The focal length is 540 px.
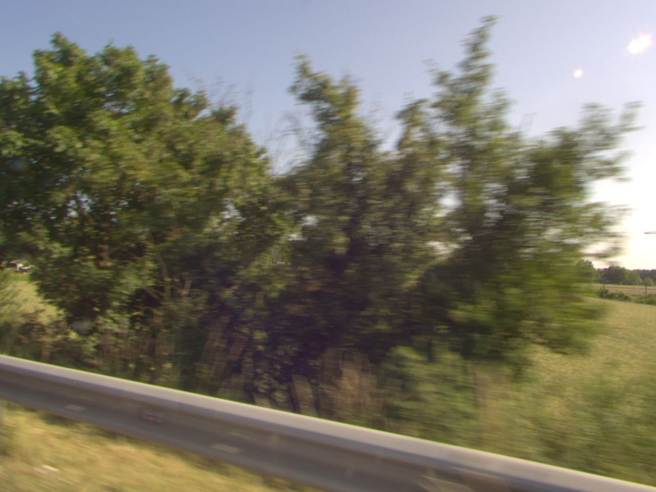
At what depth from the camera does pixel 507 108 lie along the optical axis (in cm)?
617

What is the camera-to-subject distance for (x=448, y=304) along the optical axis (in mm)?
6315

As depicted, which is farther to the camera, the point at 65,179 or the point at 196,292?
the point at 196,292

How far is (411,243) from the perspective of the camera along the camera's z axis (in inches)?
309

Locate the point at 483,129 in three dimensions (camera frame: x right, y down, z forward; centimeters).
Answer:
(174, -126, 597)

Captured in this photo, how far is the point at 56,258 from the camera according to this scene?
379 inches

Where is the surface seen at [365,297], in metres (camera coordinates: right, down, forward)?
(0.53, 0.68, 7.41)

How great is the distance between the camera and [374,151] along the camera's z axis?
8.12 metres

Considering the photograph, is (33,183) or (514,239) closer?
(514,239)

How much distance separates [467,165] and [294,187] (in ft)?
7.31

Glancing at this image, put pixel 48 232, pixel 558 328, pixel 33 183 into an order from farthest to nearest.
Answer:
pixel 48 232, pixel 33 183, pixel 558 328

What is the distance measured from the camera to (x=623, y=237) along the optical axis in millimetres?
6325

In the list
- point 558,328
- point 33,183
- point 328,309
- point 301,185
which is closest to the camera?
point 558,328

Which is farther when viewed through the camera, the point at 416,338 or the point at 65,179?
the point at 65,179

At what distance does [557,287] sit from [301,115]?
159 inches

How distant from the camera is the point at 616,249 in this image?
250 inches

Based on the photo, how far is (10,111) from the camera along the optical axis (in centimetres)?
922

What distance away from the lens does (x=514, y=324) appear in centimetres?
600

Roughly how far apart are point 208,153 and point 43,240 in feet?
10.5

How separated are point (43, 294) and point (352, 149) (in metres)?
6.56

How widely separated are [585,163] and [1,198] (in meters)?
9.61

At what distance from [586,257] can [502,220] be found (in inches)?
59.5

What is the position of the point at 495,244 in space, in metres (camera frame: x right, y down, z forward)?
(2.13, -0.01, 6.75)
